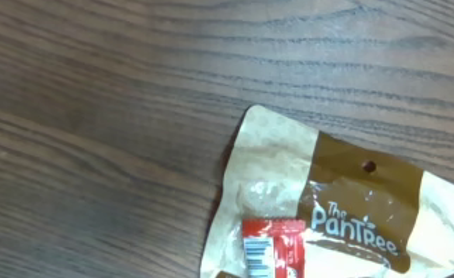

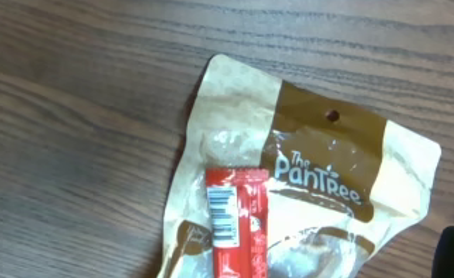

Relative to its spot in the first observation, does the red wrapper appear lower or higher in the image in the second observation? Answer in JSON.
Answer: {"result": "higher"}
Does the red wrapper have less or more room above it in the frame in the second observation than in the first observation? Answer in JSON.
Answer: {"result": "less"}
